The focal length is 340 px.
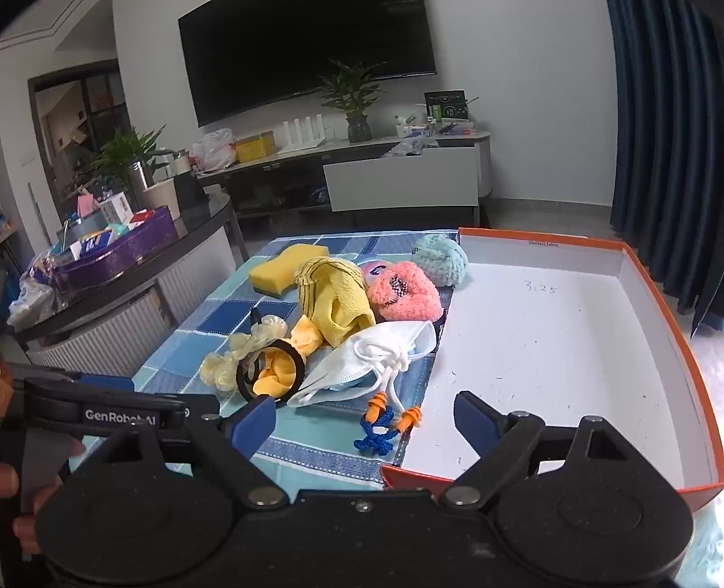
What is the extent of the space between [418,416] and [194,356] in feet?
0.86

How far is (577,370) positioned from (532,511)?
250 millimetres

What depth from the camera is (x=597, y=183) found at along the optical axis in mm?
1309

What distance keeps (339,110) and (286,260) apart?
52.16 inches

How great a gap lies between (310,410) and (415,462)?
9.8 cm

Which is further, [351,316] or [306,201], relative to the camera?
[306,201]

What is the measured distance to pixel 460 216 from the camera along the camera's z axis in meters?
1.40

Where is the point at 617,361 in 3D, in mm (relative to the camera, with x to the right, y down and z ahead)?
(229, 41, 241)

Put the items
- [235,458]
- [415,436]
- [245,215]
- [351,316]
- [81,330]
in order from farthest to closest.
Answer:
[245,215]
[81,330]
[351,316]
[415,436]
[235,458]

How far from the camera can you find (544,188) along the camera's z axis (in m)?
1.44

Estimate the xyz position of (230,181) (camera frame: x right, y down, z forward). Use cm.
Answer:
(-67.9, -67.4, 149.4)

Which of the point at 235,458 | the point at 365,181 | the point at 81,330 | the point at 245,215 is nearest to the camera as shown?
the point at 235,458

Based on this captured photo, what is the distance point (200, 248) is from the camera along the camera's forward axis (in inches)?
28.99

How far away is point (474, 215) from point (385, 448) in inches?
49.56

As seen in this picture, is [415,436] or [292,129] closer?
[415,436]

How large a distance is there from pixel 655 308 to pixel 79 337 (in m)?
0.80

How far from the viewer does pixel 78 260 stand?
17.19 inches

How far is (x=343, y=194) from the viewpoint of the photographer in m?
1.28

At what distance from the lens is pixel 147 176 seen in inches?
27.21

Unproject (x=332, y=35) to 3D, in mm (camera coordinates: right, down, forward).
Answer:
(-153, -1291, 1145)

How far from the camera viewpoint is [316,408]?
0.872 ft

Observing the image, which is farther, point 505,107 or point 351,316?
point 505,107

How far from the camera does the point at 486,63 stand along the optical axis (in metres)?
1.14
